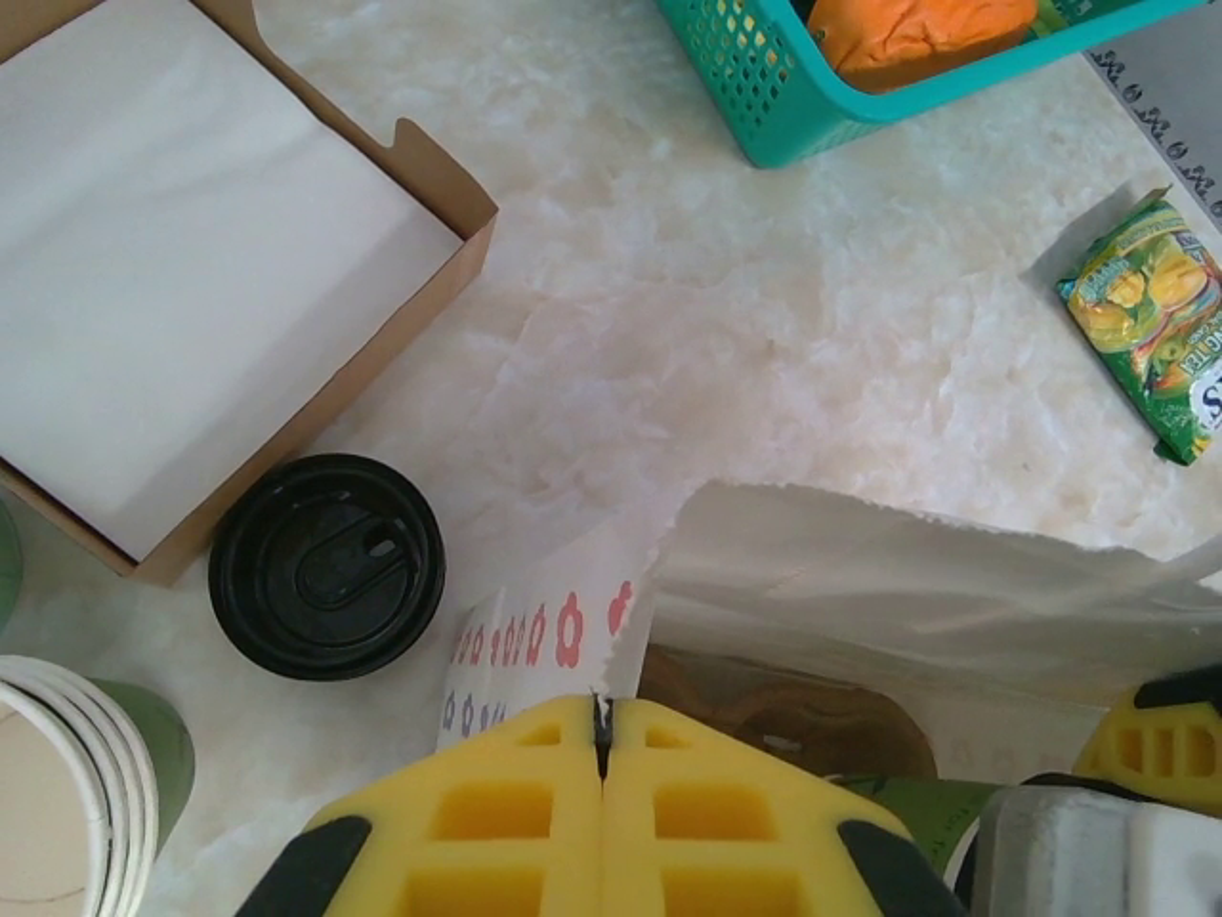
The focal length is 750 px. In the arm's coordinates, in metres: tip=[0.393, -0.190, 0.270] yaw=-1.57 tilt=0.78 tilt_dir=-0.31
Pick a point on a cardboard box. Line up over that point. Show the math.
Cardboard box: pixel (413, 161)
Where the gripper would land: (430, 695)
Error right in the image ≈ -0.028 m
Error up in the image ≈ 0.233 m
Image right, in the arm's axes = (cos(yaw), sin(yaw)) = (cos(-1.57), sin(-1.57)) = (0.001, -1.000)
Image up, in the arm's axes = (-sin(yaw), cos(yaw)) = (1.000, 0.001)
Move = error right · image right + error up · image up = -0.028 · (0.001, -1.000) + 0.233 · (1.000, 0.001) = (0.233, 0.028) m
Target = tip + move = (0.393, -0.190) + (0.233, 0.028) = (0.626, -0.162) m
Length of the move = √(0.233² + 0.028²) = 0.235 m
Lined up to begin with (within 0.02 m)? 0.235 ≥ 0.02, so no
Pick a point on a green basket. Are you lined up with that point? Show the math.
Green basket: pixel (787, 109)
Where the gripper would land: (430, 695)
Error right in the image ≈ 0.152 m
Error up in the image ≈ 0.287 m
Image right, in the arm's axes = (cos(yaw), sin(yaw)) = (cos(-1.57), sin(-1.57)) = (0.001, -1.000)
Image up, in the arm's axes = (-sin(yaw), cos(yaw)) = (1.000, 0.001)
Move = error right · image right + error up · image up = 0.152 · (0.001, -1.000) + 0.287 · (1.000, 0.001) = (0.287, -0.152) m
Target = tip + move = (0.393, -0.190) + (0.287, -0.152) = (0.680, -0.342) m
Length of the move = √(0.287² + (-0.152)²) = 0.325 m
Lined up (within 0.02 m)? 0.325 ≥ 0.02, so no
